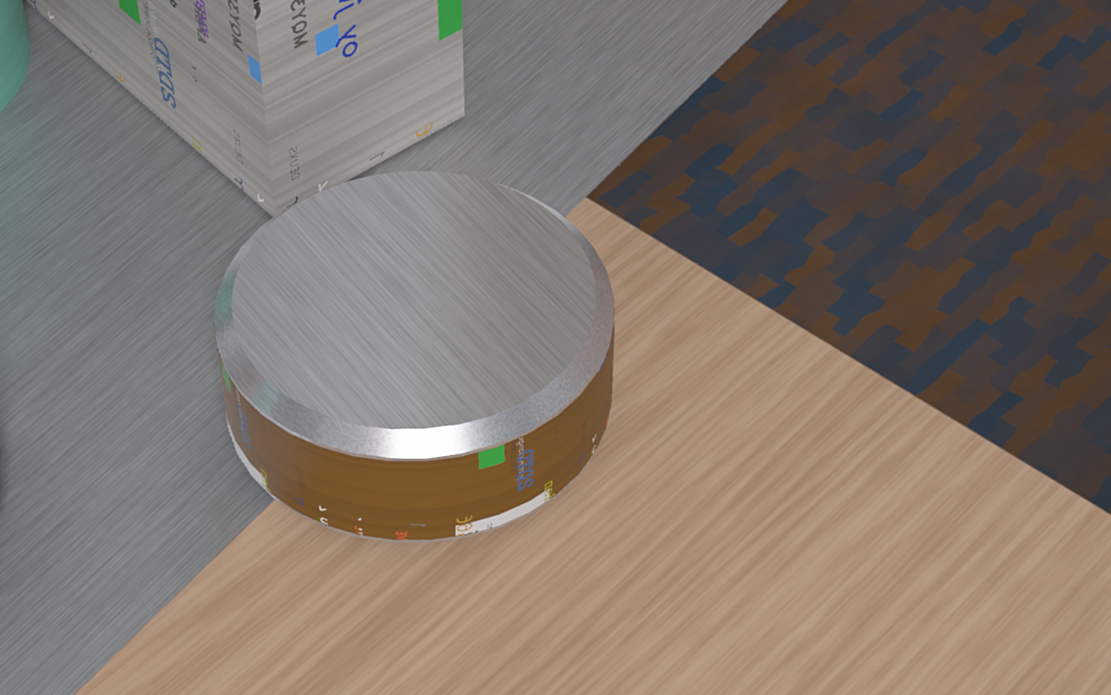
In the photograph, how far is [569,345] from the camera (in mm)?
493

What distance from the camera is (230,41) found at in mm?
539

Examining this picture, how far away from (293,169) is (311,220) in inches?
1.84

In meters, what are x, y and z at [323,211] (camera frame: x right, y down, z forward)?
(-0.051, -0.030, 0.520)

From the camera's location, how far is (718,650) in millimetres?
483

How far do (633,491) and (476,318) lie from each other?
0.05 metres

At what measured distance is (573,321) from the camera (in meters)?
0.50

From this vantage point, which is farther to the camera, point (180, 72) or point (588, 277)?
point (180, 72)

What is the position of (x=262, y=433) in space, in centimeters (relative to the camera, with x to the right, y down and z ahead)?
(-6.0, 1.8, 49.0)

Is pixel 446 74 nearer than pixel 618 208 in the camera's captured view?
Yes

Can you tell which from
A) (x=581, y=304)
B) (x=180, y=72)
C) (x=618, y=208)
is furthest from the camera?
(x=618, y=208)

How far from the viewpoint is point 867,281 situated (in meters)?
1.76

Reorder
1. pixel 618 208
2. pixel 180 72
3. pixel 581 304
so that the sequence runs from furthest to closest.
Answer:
pixel 618 208 → pixel 180 72 → pixel 581 304

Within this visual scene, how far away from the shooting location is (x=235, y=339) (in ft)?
1.62

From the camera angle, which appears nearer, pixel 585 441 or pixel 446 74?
pixel 585 441

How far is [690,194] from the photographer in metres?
1.83

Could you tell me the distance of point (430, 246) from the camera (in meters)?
0.51

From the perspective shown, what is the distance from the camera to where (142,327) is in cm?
54.4

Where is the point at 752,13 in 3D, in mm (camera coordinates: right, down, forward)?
(52, -88, 624)

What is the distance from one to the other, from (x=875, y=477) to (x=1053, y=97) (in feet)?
4.76

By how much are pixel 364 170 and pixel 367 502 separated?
11.9 centimetres

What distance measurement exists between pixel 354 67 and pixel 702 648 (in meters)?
0.17

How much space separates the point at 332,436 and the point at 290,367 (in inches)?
0.76
